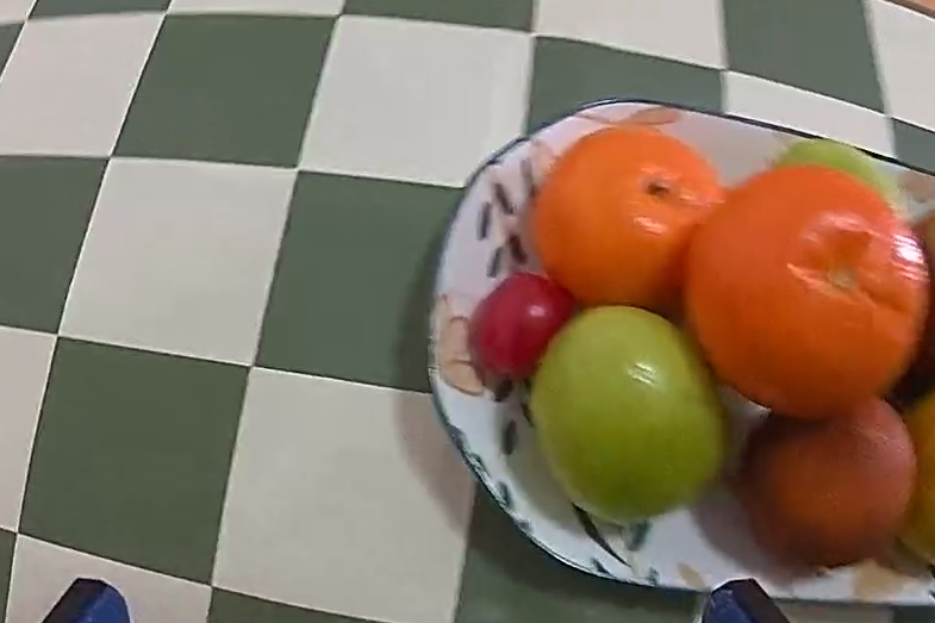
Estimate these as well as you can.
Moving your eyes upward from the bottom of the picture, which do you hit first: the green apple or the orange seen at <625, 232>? the green apple
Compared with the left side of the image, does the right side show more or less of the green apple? more
